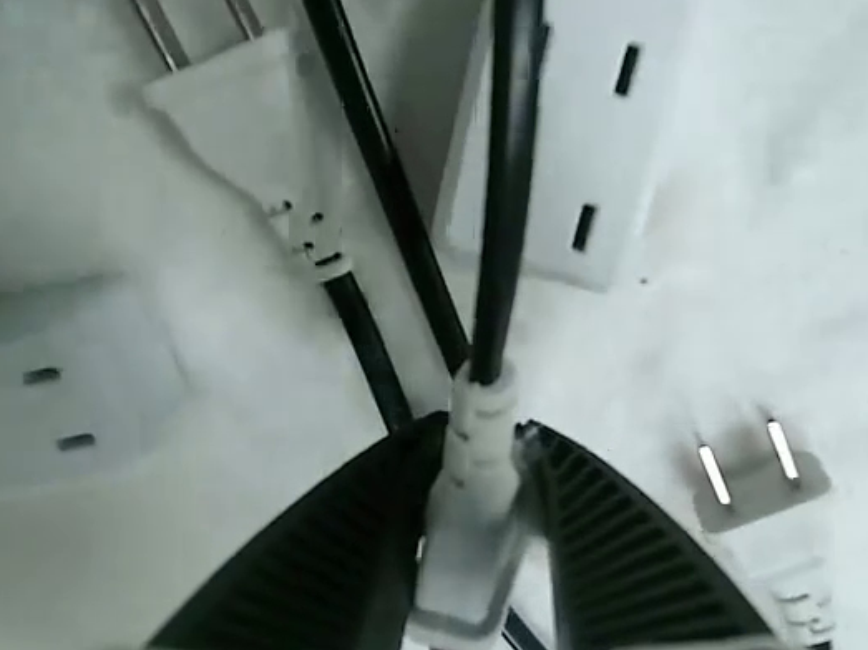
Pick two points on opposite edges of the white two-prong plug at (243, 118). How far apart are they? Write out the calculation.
Real size ≈ 2.0 cm
Edge pixels: (181, 134), (305, 104)
Size in the image = √((305 − 181)² + (134 − 104)²) = 128 px
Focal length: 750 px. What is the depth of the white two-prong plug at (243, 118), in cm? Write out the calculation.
Distance = focal length × real size / size in the image = 750 × 2.0 / 128 = 11.7 cm
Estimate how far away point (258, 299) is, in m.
0.133
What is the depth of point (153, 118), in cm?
12.3
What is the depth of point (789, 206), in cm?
12.7
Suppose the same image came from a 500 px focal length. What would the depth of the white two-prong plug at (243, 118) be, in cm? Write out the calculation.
Distance = focal length × real size / size in the image = 500 × 2.0 / 128 = 7.8 cm
